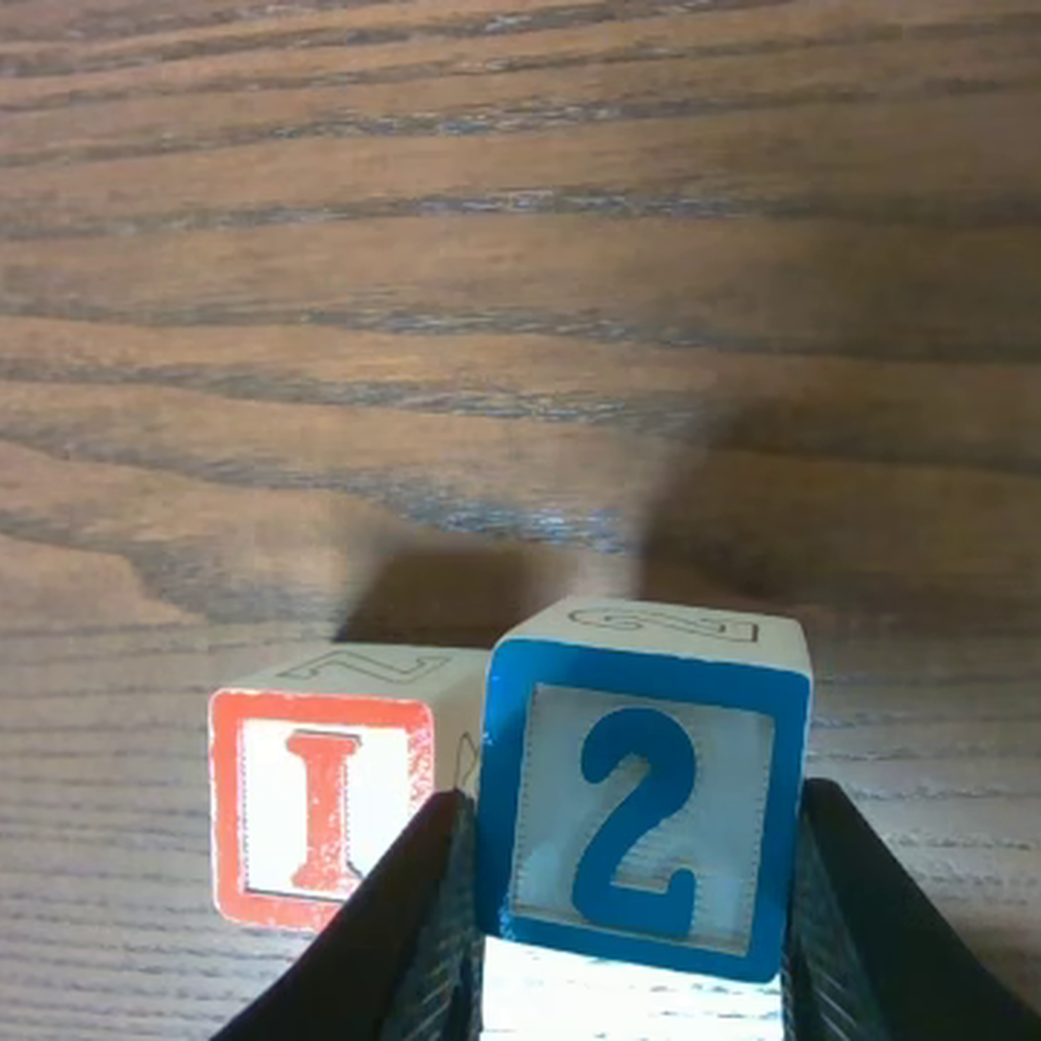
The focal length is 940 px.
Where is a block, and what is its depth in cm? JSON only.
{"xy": [646, 709], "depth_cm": 8.2}
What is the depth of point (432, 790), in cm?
11.0
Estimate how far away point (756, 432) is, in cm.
13.0
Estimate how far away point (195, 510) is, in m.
0.15
